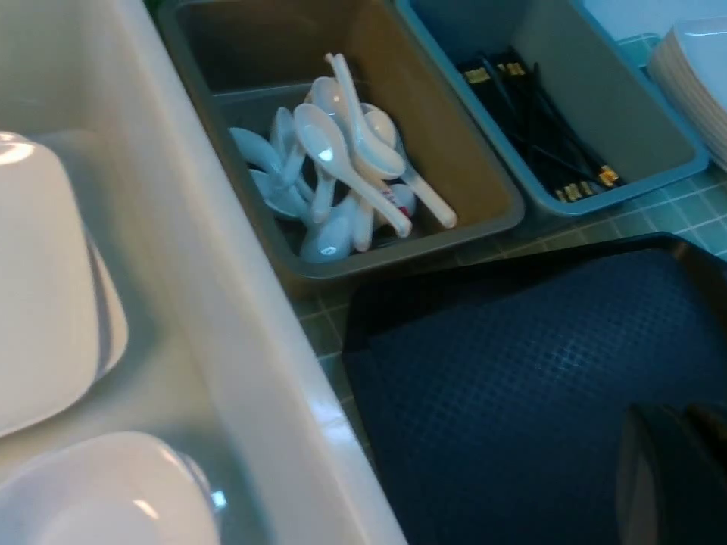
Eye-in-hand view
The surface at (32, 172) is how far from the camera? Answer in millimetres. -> 539 millimetres.
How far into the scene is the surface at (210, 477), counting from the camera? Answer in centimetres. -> 47.4 centimetres.
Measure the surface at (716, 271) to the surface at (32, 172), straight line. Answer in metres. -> 0.618 metres.
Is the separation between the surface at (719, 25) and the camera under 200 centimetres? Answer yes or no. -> Yes.
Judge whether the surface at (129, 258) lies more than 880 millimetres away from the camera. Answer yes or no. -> No.
